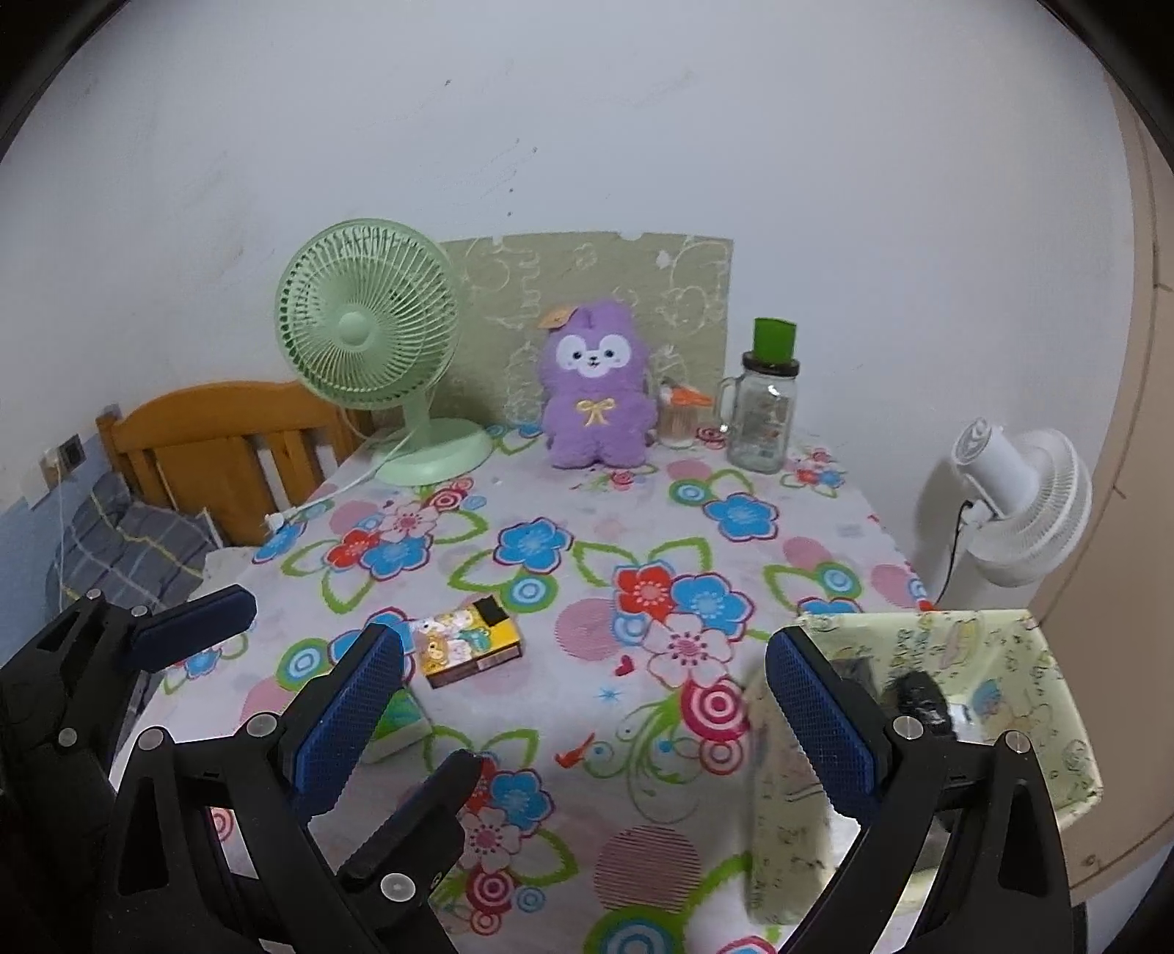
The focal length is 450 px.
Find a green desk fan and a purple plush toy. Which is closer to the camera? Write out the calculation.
Green desk fan: pixel (368, 312), depth ≈ 38.4 cm
Purple plush toy: pixel (596, 415), depth ≈ 53.2 cm
Depths: 38.4 < 53.2
Answer: green desk fan
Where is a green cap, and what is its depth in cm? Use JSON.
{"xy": [772, 332], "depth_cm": 46.3}
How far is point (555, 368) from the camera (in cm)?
54.9
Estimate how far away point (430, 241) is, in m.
0.372
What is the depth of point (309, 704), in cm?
7.4
